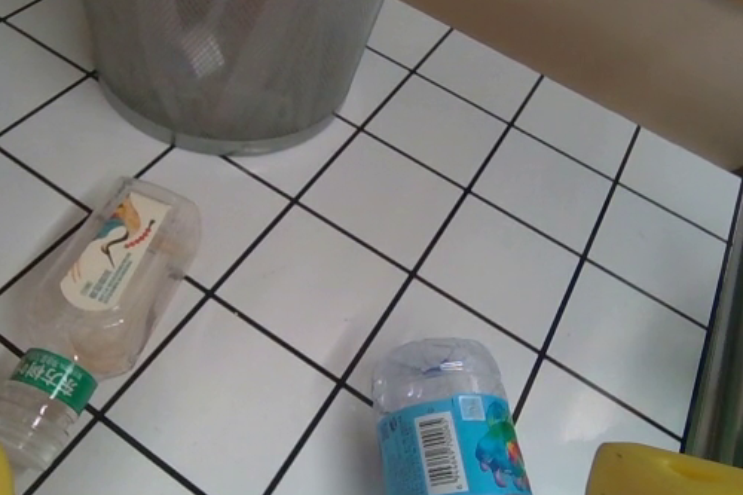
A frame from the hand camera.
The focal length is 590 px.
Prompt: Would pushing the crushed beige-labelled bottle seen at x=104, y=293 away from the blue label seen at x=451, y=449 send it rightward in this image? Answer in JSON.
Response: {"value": "no"}

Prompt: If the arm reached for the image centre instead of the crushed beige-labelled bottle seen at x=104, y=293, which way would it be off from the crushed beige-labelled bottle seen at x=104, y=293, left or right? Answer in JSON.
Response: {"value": "right"}

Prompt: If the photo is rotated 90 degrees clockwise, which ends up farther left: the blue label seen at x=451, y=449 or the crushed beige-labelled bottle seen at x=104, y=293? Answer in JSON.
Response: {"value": "the blue label"}

